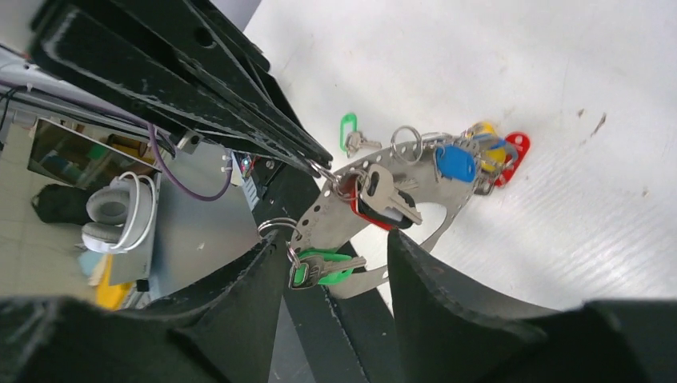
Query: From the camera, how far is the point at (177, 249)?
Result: 68.8 centimeters
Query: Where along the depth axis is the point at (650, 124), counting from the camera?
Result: 23.1 centimeters
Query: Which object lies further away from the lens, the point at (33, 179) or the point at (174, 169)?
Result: the point at (33, 179)
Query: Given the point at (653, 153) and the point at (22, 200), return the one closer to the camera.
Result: the point at (653, 153)
